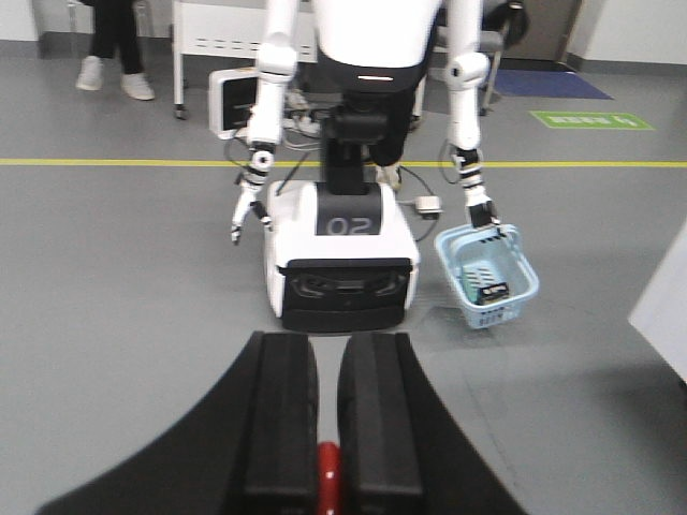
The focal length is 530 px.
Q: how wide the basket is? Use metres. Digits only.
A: 0.23
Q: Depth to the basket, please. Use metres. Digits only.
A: 1.62
